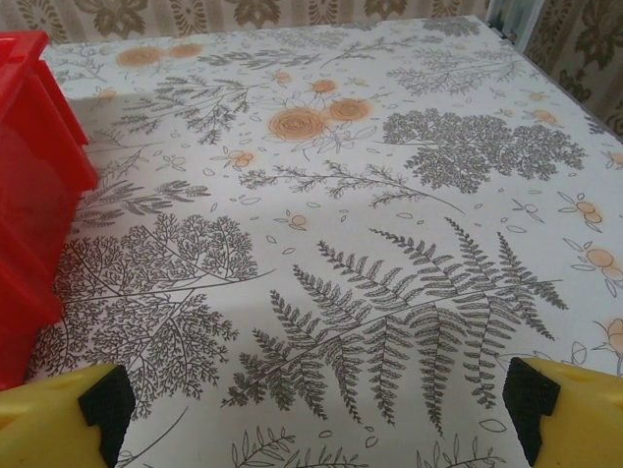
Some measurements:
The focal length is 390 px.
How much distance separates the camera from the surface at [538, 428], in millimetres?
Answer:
82 millimetres
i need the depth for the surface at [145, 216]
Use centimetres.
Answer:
21.5 centimetres
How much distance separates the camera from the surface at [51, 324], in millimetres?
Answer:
172 millimetres
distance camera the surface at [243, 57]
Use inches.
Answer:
13.5 inches
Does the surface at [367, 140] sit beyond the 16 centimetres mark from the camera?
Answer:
Yes
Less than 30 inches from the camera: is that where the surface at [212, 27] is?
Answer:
Yes
